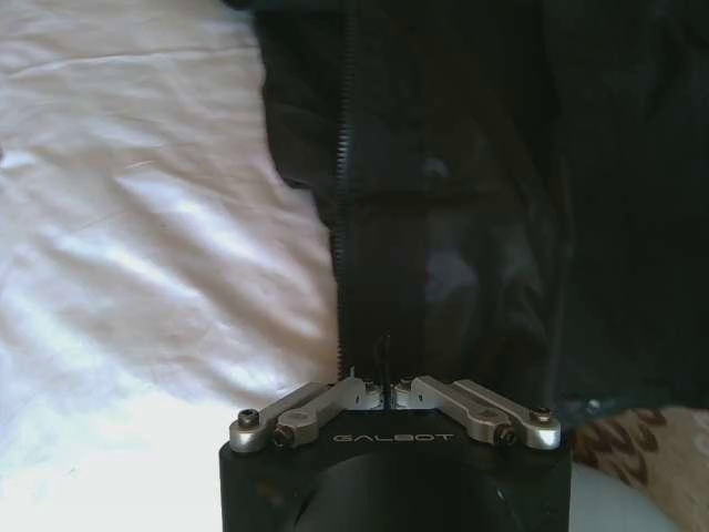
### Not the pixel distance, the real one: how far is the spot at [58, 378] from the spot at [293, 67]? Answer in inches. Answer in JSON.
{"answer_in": 11}

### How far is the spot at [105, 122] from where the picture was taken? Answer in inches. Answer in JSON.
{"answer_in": 12}

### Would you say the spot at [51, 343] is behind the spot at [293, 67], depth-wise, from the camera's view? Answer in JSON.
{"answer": false}

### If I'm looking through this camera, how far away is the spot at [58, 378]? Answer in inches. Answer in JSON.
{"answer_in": 9}

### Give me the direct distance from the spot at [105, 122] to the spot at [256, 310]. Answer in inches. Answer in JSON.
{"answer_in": 7}

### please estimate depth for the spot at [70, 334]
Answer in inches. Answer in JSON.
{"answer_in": 9}

